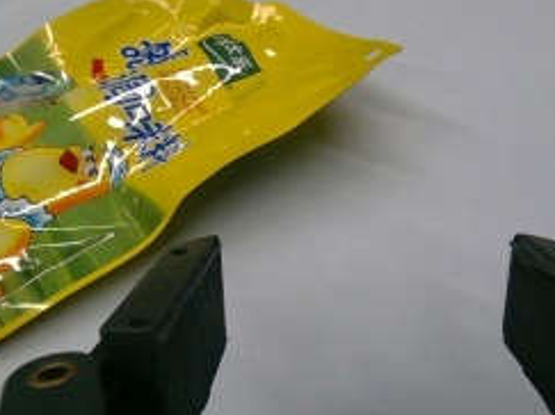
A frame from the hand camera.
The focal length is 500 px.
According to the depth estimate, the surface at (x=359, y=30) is 27.6 cm from the camera.
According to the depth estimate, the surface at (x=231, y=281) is 17.5 cm from the camera.
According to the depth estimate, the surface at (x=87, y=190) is 18.0 cm from the camera.
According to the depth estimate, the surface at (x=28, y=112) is 20.4 cm from the camera.
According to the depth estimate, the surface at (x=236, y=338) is 16.0 cm from the camera.
